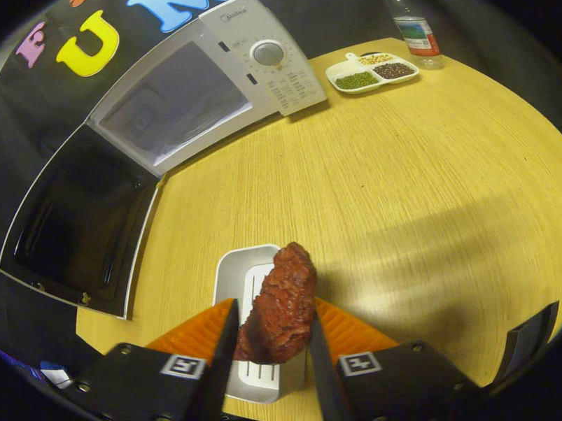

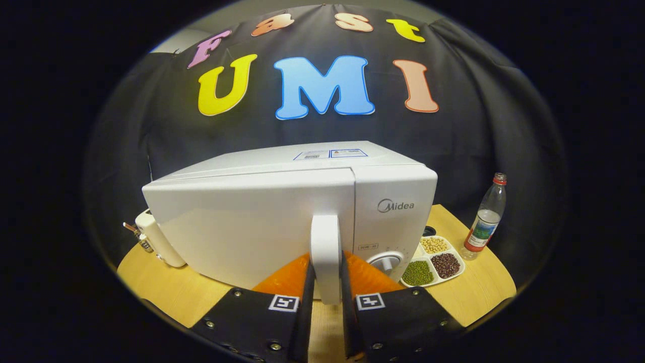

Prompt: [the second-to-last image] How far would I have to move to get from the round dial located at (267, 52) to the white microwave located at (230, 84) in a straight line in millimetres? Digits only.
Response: 109

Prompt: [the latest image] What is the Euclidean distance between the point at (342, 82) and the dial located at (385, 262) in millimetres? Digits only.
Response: 605

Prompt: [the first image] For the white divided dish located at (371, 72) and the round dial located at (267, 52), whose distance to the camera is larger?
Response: white divided dish

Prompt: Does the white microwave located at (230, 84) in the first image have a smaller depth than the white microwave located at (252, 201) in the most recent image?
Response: No.

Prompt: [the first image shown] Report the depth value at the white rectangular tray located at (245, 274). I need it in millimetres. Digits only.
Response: 224

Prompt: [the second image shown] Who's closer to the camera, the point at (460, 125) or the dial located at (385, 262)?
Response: dial located at (385, 262)

